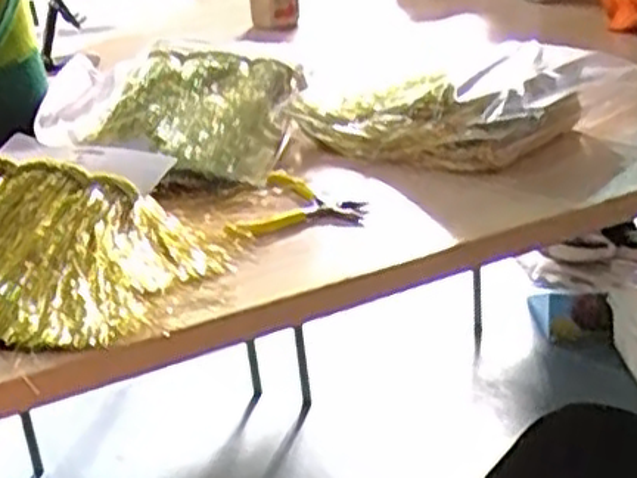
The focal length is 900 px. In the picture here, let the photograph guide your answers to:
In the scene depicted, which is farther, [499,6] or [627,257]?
[627,257]

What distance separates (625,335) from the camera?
5.752ft

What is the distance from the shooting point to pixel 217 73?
86.3 centimetres

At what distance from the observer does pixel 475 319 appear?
175.8cm

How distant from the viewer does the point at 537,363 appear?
5.879 feet

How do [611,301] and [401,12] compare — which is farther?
[611,301]

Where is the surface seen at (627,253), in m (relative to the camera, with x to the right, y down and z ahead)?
(0.574, 0.026, 1.690)

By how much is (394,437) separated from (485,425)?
0.188m

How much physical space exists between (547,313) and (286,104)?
1.199 metres

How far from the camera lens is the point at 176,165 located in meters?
0.778

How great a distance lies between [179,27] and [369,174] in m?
0.858

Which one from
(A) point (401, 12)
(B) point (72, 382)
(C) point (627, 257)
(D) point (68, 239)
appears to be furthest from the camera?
(C) point (627, 257)

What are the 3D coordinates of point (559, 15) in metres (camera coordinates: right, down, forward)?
(0.358, -0.332, 1.349)

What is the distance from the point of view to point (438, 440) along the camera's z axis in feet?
5.667

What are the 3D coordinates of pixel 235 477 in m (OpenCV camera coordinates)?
(-0.147, 0.420, 1.585)

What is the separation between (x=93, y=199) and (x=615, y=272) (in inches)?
49.78

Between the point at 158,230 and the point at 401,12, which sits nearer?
the point at 158,230

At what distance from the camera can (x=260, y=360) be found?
1.771 meters

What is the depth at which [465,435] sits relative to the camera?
5.587 feet

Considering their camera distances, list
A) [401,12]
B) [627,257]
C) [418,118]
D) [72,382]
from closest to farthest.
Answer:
[72,382] < [418,118] < [401,12] < [627,257]

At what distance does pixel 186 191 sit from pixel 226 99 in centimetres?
12.0

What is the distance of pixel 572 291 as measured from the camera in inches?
67.24

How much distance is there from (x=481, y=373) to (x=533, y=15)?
0.740 meters
